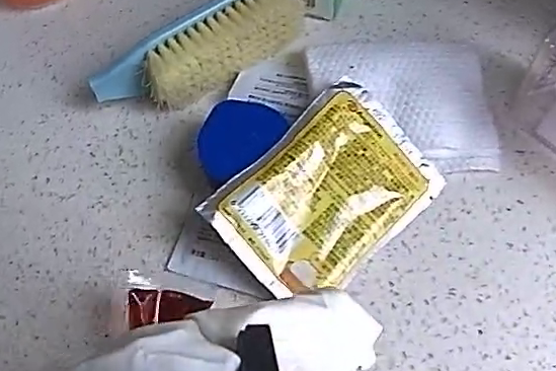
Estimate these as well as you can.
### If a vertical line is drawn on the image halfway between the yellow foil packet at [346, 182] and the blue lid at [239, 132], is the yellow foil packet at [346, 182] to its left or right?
right

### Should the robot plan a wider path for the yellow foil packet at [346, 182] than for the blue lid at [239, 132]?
yes

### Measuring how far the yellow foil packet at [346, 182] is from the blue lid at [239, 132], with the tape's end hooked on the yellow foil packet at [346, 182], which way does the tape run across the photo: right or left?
left

